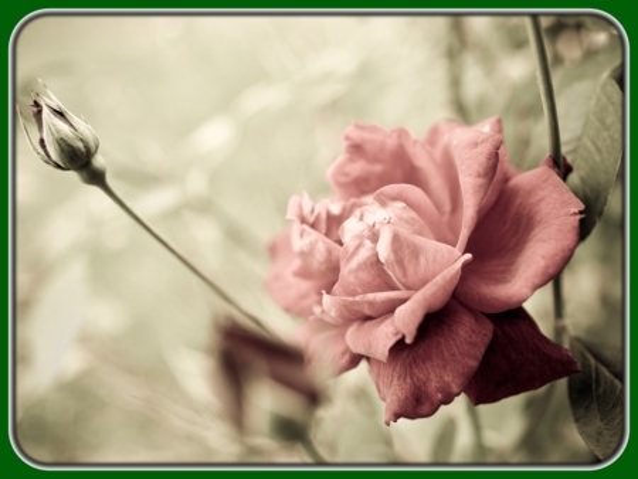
Could you figure out which of the blurred leaf shape near (597, 153) and the open rose bloom is farther away? Return JSON. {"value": "blurred leaf shape"}
Where along the depth axis is the rose petal near (521, 241), counting from the camera? (Unit: m) Return JSON. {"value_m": 0.271}
What distance separates point (183, 87) from the camera? (Unit: m) Return JSON. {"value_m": 0.358}
Measure how far the curved stem near (553, 138) and the rose petal near (521, 241) are from each other. (Unit: m) Return JSON. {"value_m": 0.040}
Does point (51, 184) lie beyond 0.18 m of the camera? Return JSON. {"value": true}
How far away does the curved stem near (553, 138) sit from the point where this was shot? (Unit: m) Return JSON. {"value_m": 0.291}
is point (268, 387) more distant from the lens than point (99, 312)
Return JSON. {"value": false}
So how far away from us is the dark red petal near (433, 363) in this picture? (Unit: m) Return JSON. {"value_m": 0.259}
